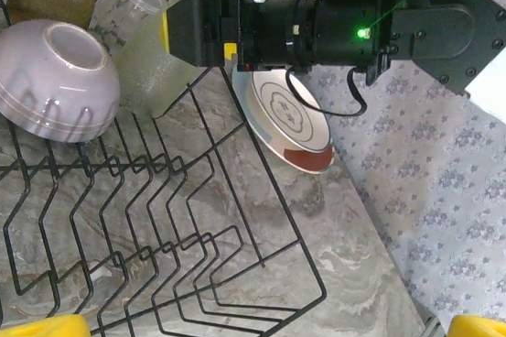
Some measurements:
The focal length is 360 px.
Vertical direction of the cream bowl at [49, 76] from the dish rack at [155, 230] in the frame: up
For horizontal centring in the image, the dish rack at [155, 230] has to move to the right.
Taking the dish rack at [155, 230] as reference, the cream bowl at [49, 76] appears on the left side in the photo.
